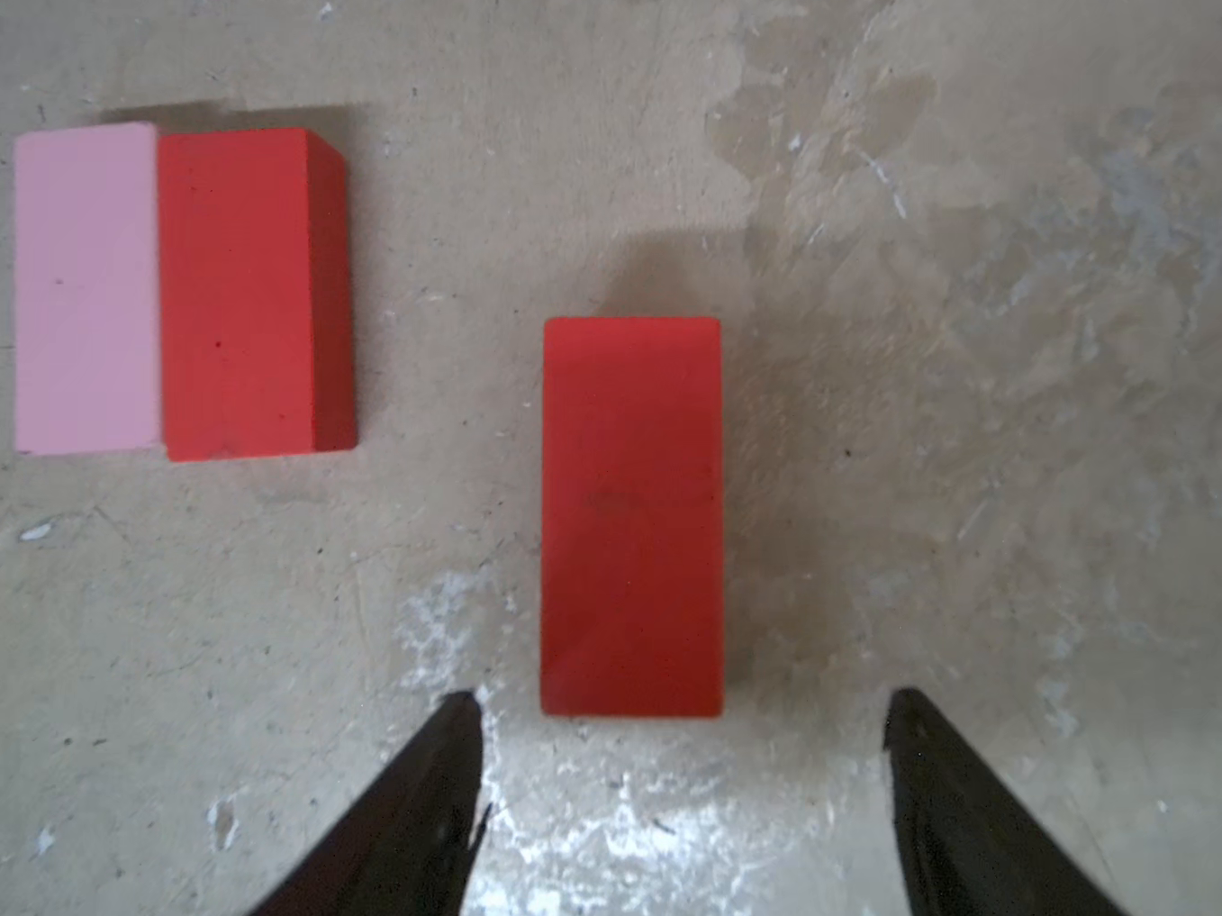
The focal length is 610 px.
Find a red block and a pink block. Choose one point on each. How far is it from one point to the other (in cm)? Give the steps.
Red block: pixel (631, 607), depth ≈ 9.9 cm
Pink block: pixel (85, 172), depth ≈ 11.9 cm
Gap across the image ≈ 13.0 cm
Depth gap = 11.9 - 9.9 = 2.0 cm
Straight-line distance = √(gap across the image² + depth gap²) = √(13.0² + 2.0²) = 13.2 cm
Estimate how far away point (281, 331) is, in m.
0.116
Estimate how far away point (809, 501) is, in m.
0.127
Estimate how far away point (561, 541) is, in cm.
10.0
